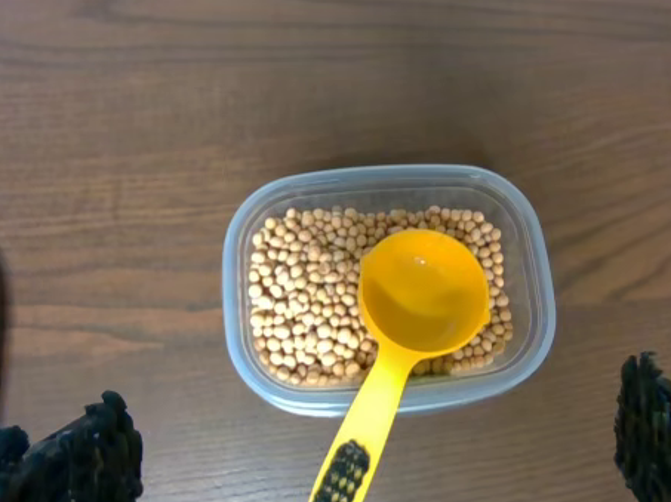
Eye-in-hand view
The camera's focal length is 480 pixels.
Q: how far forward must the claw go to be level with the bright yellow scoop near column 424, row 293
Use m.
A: about 0.146m
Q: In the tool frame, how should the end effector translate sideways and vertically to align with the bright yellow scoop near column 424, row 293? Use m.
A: right: 0.032m and down: 0.050m
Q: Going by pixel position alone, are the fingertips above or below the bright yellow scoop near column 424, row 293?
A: below
